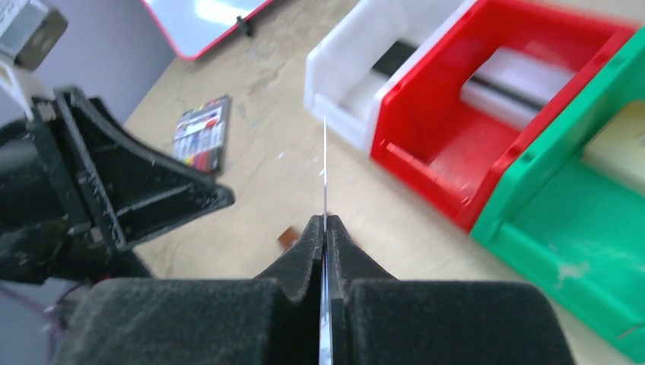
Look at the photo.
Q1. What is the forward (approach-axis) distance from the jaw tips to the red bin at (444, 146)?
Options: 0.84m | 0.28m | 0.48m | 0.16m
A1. 0.16m

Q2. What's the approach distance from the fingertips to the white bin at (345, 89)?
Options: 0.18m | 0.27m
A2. 0.27m

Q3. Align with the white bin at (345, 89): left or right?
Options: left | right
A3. right

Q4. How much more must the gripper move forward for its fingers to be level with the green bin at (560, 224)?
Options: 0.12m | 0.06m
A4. 0.06m

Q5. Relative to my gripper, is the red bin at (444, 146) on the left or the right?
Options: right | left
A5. right

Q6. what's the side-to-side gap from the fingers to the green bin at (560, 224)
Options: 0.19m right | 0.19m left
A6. 0.19m right

